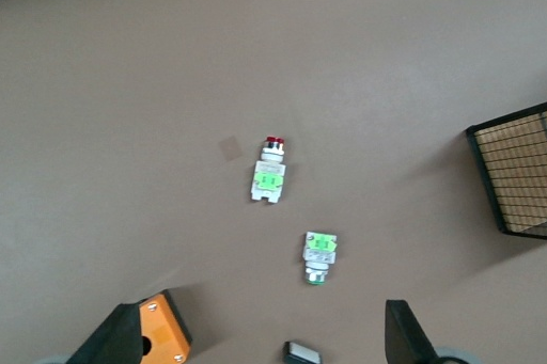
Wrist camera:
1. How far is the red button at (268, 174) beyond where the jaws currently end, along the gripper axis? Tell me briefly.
To be level with the red button at (268, 174), the gripper must still advance 37 centimeters.
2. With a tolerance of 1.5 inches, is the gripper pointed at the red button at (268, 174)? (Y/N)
Y
